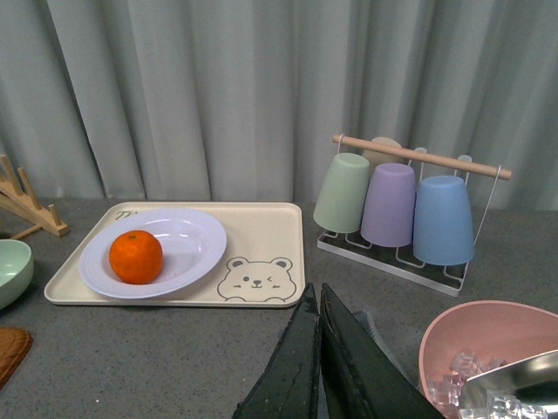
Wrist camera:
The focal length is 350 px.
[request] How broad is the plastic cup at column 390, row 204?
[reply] 2.6 inches.
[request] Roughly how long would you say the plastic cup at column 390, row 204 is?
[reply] 4.7 inches.
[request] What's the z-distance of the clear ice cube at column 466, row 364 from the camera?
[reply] 13.9 inches.
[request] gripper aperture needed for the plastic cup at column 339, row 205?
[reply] 2.6 inches.
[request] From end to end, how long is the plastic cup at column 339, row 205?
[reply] 4.8 inches.
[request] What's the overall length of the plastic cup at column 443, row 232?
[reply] 4.7 inches.
